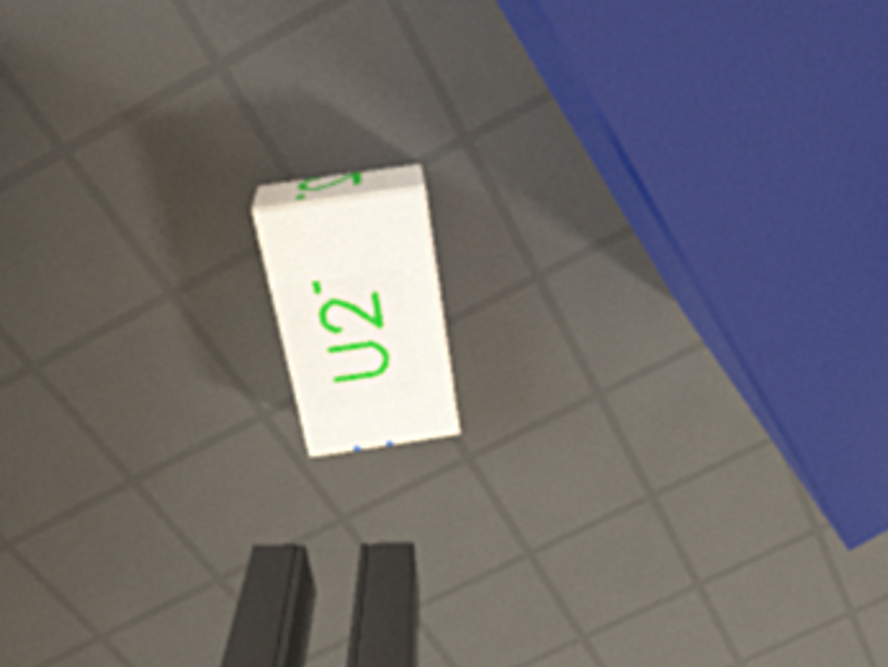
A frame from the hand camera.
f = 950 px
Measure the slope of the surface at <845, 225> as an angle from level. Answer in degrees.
0°
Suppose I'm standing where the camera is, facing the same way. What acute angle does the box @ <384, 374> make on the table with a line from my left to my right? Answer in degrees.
83°
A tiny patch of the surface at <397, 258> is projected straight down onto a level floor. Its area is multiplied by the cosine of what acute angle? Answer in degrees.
0°
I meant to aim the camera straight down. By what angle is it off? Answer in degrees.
27°
